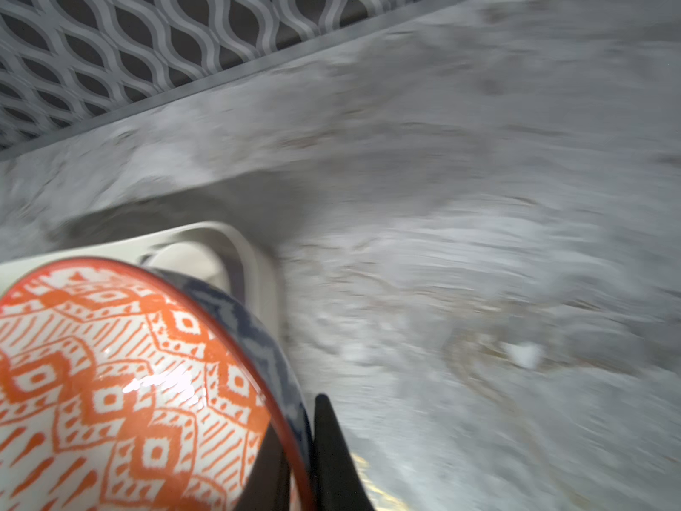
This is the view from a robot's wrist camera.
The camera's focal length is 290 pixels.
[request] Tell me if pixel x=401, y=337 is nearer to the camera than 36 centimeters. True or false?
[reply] true
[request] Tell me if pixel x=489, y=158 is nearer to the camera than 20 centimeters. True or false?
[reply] false
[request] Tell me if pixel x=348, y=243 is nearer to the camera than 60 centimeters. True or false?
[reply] true
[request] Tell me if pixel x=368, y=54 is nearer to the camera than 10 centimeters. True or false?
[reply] false
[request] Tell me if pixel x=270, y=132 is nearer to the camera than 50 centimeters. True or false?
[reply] true
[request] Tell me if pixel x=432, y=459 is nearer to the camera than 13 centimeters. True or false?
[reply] false
